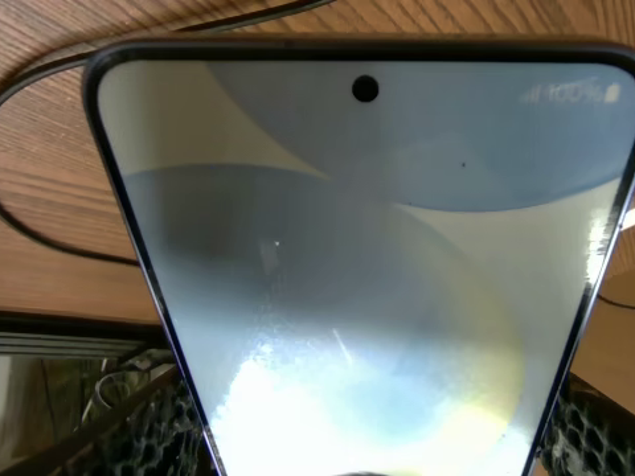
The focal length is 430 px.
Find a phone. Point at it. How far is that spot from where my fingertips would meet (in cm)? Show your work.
Where the fingertips would meet: at (376, 390), depth ≈ 9.5 cm
Phone: at (372, 185), depth ≈ 6.4 cm
Ahead = object depth − fingertip depth = 6.4 − 9.5 = -3.1 cm
Right of the fingertips ≈ 0.0 cm
Down from the fingertips ≈ -4.2 cm
Total distance = √(ahead² + right² + down²) = √((-3.1)² + 0.0² + (-4.2)²) = 5.2 cm
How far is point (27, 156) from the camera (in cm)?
22.9
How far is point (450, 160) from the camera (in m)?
0.06
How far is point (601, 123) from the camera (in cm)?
5.8
